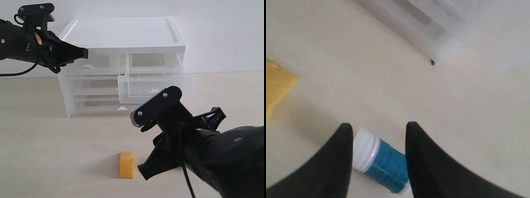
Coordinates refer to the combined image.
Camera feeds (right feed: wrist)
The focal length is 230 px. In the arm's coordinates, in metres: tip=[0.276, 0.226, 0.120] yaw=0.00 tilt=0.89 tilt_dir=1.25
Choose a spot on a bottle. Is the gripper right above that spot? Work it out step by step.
Bottle: at (384, 161)
Going straight down, the gripper lands at: (327, 164)
Error right in the picture ~ 0.046 m
Error up in the picture ~ 0.001 m
Picture right, in the arm's axes = (cos(yaw), sin(yaw)) = (cos(0.00), sin(0.00)) = (1.000, 0.000)
Picture up, in the arm's axes = (-sin(yaw), cos(yaw)) = (0.000, 1.000)
Move = error right * picture right + error up * picture up = 0.046 * (1.000, 0.000) + 0.001 * (0.000, 1.000) = (0.046, 0.001) m
Goal = tip + move = (0.276, 0.226) + (0.046, 0.001) = (0.322, 0.227) m
Length of the move = sqrt(0.046**2 + 0.001**2) = 0.046 m
Lined up (within 0.02 m)? 0.046 >= 0.02, so no
